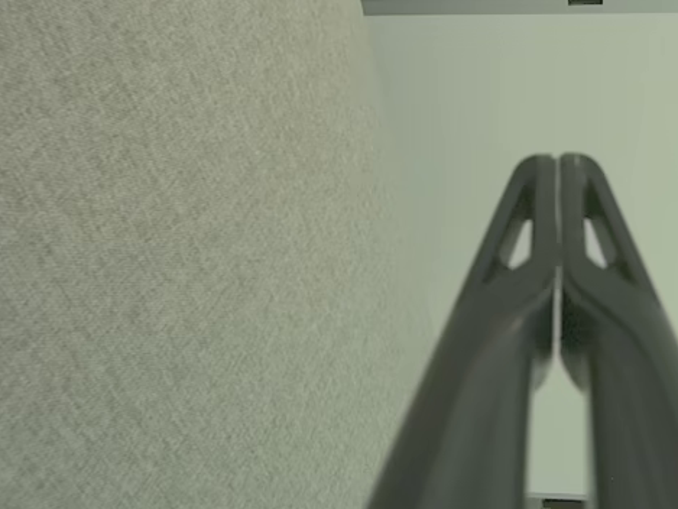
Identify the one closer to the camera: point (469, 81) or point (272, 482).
Point (272, 482).
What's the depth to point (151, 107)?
8.9 inches.
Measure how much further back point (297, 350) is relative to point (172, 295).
3.0 inches.
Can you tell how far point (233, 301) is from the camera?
10.7 inches.
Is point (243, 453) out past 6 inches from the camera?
Yes.
